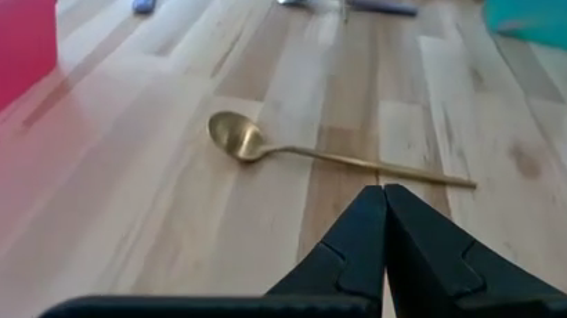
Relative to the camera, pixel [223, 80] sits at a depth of 35 cm.
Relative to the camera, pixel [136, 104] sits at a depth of 32 cm.
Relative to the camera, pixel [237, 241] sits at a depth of 24 cm.
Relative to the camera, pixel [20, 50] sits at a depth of 30 cm.
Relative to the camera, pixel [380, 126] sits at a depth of 32 cm.
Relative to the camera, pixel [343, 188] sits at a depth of 27 cm.
